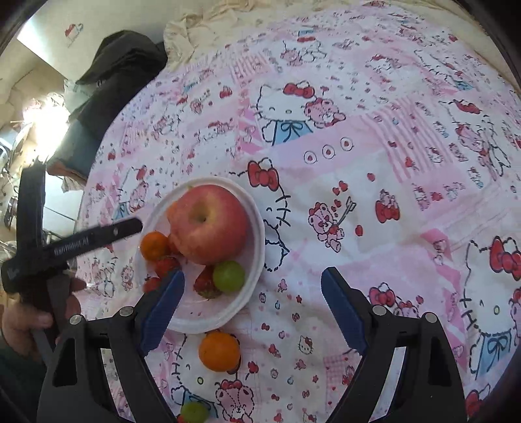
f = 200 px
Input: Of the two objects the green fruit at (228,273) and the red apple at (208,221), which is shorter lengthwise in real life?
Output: The green fruit
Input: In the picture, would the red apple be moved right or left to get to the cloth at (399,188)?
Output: Right
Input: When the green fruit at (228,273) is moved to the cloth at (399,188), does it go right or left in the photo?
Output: Right
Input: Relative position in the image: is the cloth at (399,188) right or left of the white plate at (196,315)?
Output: Right
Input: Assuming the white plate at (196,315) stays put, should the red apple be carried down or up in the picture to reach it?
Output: Down
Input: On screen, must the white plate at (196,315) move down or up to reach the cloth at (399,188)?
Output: Up
